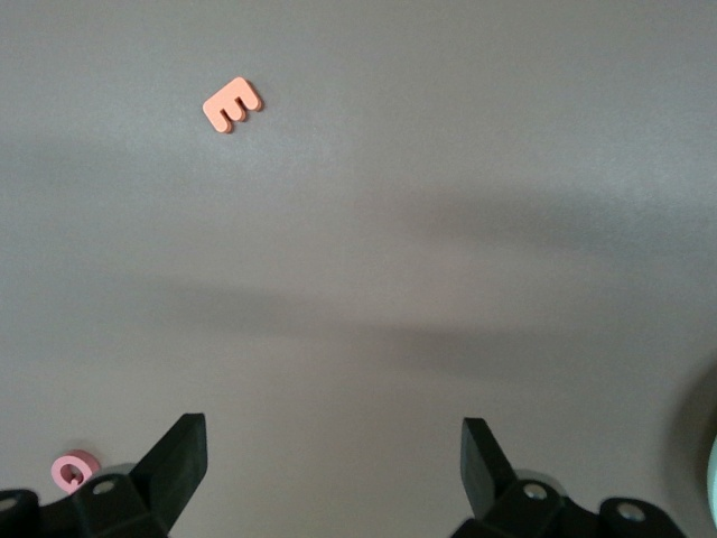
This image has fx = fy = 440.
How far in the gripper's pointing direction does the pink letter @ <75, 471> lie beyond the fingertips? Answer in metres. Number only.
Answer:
0.158
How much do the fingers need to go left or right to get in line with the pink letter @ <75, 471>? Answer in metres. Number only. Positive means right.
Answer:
-0.211
